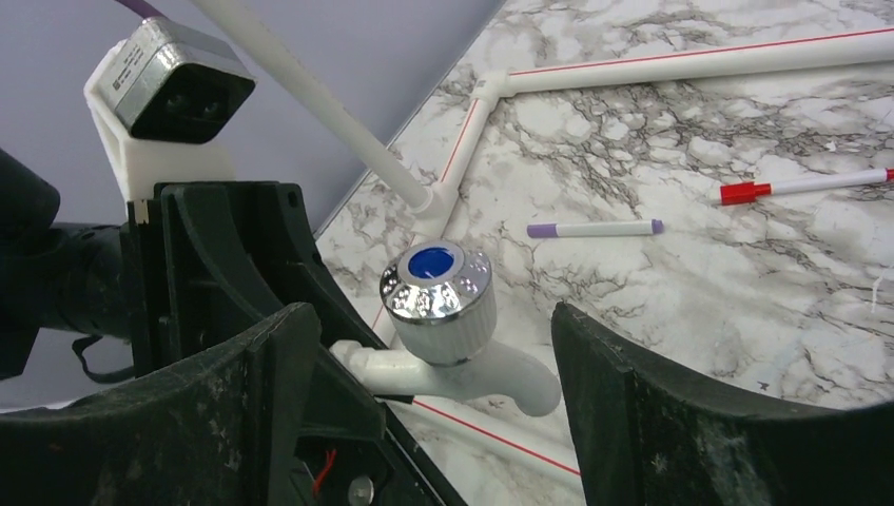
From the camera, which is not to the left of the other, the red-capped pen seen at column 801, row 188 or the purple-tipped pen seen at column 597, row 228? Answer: The red-capped pen
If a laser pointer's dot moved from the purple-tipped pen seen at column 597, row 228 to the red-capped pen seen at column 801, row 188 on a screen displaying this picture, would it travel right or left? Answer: Right
